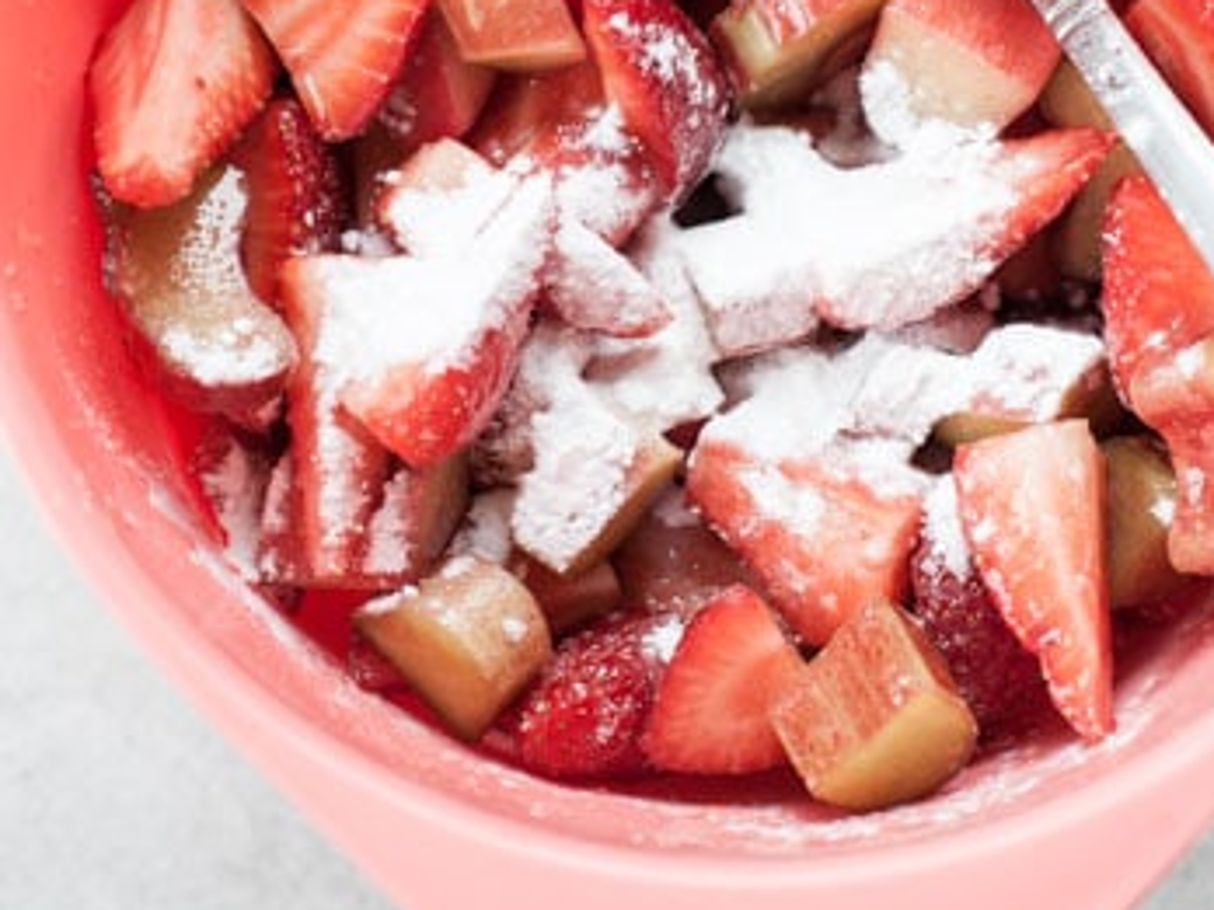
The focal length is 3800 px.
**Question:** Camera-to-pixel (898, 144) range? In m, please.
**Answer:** 0.452 m.

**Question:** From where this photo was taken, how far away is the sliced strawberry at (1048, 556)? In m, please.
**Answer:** 0.426 m.

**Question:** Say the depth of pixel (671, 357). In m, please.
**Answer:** 0.446 m.

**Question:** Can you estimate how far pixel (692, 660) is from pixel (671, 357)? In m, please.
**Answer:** 0.038 m.

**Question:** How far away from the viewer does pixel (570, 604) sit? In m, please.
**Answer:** 0.446 m.

